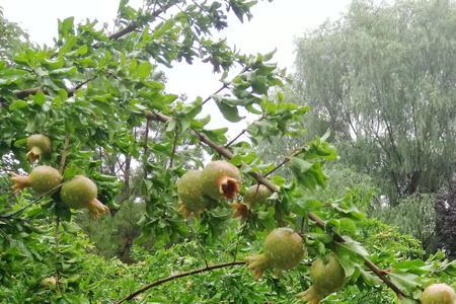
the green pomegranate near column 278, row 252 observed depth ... 1.28 m
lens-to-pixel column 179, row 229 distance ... 1.76 m
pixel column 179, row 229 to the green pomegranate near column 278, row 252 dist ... 0.51 m
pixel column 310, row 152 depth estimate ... 1.34 m
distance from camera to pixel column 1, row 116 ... 1.64 m
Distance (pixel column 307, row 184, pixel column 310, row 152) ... 0.05 m
